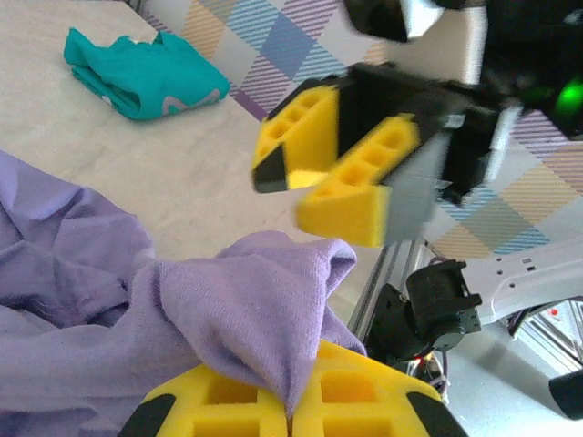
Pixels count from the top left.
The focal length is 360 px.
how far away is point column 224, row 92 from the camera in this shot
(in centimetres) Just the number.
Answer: 63.5
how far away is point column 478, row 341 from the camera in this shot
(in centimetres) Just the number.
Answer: 62.2
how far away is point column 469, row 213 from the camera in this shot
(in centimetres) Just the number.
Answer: 68.8
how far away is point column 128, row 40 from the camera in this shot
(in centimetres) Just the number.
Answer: 55.2
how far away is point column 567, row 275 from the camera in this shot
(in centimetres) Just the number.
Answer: 35.5
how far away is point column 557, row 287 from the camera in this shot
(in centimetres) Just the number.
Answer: 36.0
